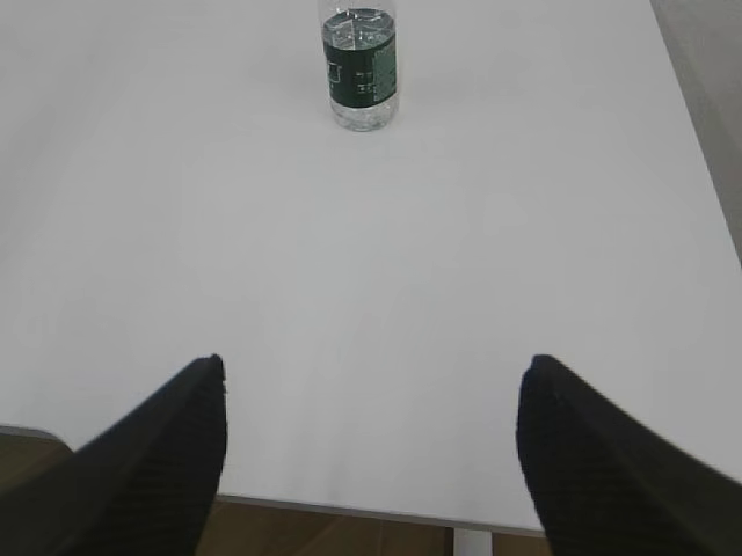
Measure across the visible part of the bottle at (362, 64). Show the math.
True size: about 5.5 cm
Edge pixels: (327, 66), (396, 63)
Size in pixels = sqrt((396 - 327)^2 + (66 - 63)^2) = 69 px
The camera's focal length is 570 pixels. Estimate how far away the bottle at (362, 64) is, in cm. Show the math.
Distance = focal length * true size / size in pixels = 570 * 5.5 / 69 = 45.4 cm
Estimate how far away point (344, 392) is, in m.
0.35
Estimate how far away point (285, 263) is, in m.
0.41
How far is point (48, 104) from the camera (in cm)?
53.2
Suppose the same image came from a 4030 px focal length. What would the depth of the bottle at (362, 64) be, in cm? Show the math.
Distance = focal length * true size / size in pixels = 4030 * 5.5 / 69 = 321.2 cm
